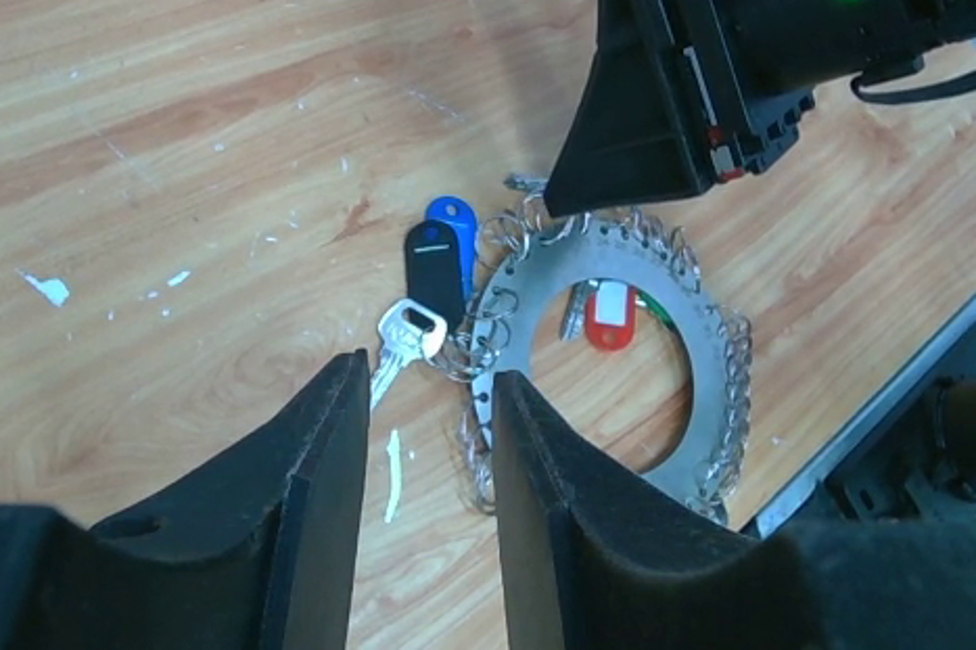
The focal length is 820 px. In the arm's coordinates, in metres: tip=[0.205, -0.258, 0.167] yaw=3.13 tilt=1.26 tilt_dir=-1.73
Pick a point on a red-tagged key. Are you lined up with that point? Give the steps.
Red-tagged key: pixel (613, 314)
Going straight down, the gripper lands at: (237, 473)
Offset right in the picture ≈ 0.157 m
Offset up in the picture ≈ 0.081 m
Picture right, in the arm's axes = (cos(yaw), sin(yaw)) = (cos(3.13), sin(3.13)) = (-1.000, 0.012)
Picture up, in the arm's axes = (-sin(yaw), cos(yaw)) = (-0.012, -1.000)
Move = offset right · picture right + offset up · picture up = 0.157 · (-1.000, 0.012) + 0.081 · (-0.012, -1.000) = (-0.158, -0.079) m
Target = tip + move = (0.205, -0.258) + (-0.158, -0.079) = (0.047, -0.337) m
Distance to move = √((-0.158)² + (-0.079)²) = 0.177 m
Lined up (within 0.02 m)? 0.177 ≥ 0.02, so no
